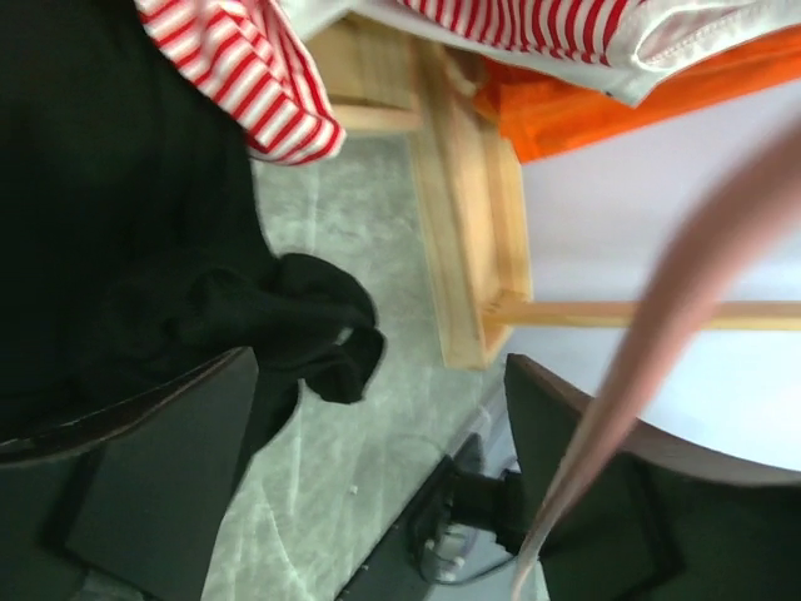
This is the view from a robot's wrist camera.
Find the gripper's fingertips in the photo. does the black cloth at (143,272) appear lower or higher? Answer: higher
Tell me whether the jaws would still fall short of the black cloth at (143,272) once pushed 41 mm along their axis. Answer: yes
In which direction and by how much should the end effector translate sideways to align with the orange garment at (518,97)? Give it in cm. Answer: right by 8.1 cm
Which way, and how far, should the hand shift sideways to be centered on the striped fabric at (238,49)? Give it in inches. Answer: left by 2.4 in
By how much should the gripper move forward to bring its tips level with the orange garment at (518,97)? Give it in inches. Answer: 8.9 in
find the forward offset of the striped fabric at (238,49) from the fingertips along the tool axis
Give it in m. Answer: 0.122 m
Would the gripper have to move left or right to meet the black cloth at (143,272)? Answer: left
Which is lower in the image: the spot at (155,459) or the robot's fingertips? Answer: the spot at (155,459)
